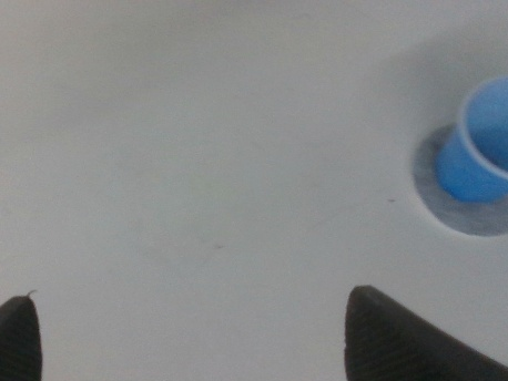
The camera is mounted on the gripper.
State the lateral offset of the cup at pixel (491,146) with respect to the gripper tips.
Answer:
Right 22.6 centimetres.
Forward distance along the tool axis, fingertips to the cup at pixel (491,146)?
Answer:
25.3 centimetres.
